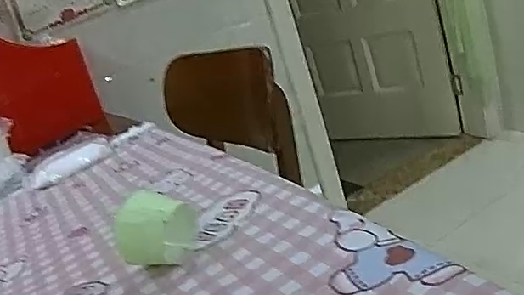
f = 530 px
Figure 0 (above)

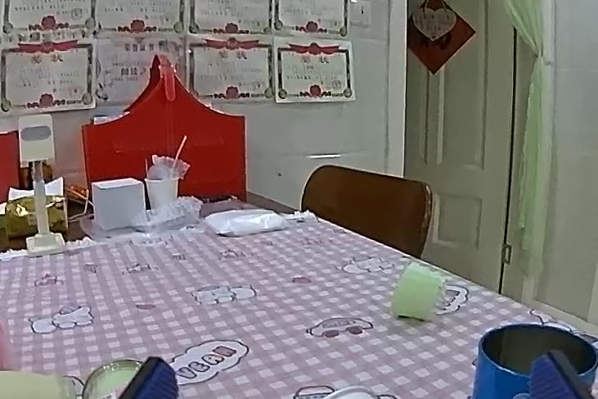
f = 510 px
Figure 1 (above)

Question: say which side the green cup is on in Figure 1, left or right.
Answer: Right

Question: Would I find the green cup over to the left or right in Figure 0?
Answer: Left

